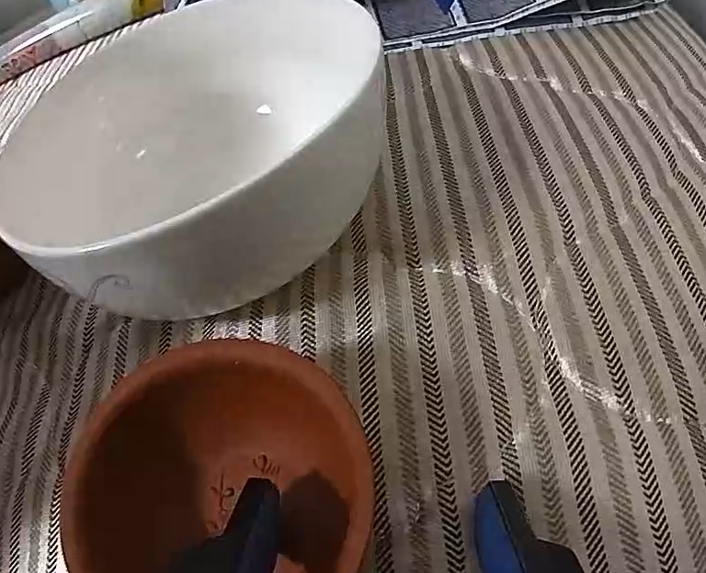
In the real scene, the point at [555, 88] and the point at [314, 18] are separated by 0.102 meters, point to point.
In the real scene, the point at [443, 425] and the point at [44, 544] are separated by 0.119 meters, point to point.
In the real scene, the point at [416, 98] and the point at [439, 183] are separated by 0.052 meters, point to point.
